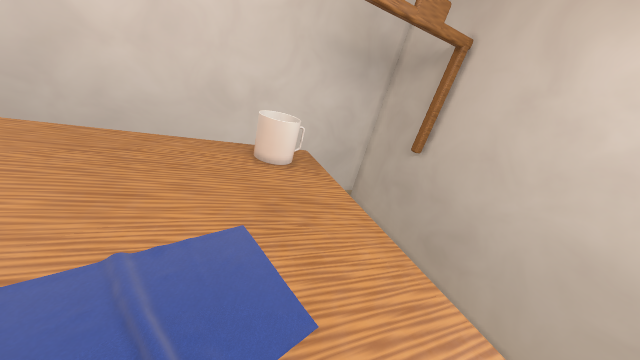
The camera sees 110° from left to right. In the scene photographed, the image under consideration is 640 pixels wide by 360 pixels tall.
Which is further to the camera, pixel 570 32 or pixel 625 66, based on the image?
pixel 570 32

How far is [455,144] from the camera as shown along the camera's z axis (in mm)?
1574

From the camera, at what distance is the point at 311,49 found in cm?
174.8

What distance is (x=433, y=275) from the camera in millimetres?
1683

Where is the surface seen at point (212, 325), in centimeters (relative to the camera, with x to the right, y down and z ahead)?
(-17.5, 23.7, 36.8)

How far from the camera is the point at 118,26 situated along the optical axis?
128.8 centimetres

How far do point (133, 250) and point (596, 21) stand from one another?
75.81 inches

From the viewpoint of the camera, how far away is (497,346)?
4.303 ft

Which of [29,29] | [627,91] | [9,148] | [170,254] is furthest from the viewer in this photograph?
[29,29]

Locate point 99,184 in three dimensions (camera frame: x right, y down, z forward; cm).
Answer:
(-59.1, 1.2, 60.7)

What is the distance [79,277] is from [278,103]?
1.659 metres

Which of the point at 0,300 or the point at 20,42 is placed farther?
the point at 20,42

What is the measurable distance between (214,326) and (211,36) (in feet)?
5.566

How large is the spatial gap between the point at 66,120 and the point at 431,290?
6.916 feet

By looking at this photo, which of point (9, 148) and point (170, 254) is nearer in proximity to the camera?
point (170, 254)

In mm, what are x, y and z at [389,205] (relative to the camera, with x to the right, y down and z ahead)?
(645, 237, 2101)

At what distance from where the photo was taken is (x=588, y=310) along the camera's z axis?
101.3 cm

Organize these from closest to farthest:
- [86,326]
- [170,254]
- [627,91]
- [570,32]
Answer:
[86,326]
[170,254]
[627,91]
[570,32]

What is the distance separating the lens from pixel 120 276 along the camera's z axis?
391 millimetres

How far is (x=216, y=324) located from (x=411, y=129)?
192.4 cm

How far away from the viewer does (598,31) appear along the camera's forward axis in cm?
101.8

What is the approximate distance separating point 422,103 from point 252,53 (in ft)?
4.440

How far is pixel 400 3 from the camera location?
1.191 m
